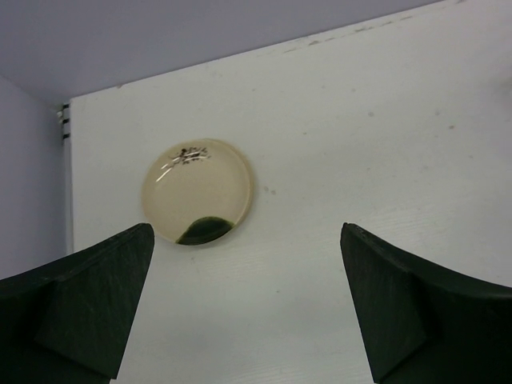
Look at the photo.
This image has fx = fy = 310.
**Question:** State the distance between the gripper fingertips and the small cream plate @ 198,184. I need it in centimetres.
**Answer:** 29.5 cm in a straight line.

